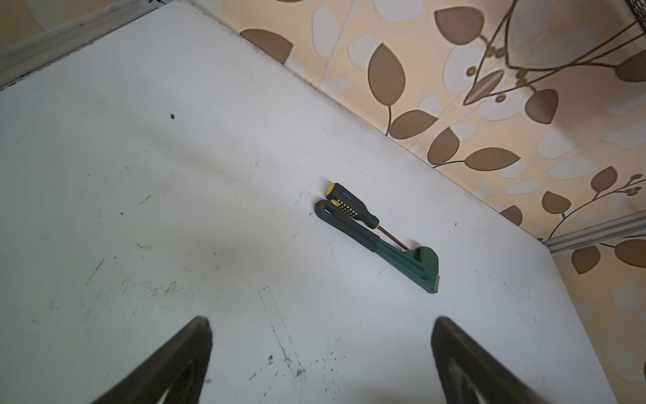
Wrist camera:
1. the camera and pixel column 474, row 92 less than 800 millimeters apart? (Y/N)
Y
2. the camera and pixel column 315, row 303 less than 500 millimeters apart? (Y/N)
Y
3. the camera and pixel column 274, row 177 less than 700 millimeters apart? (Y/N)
Y
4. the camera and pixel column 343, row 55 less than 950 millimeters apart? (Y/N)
Y
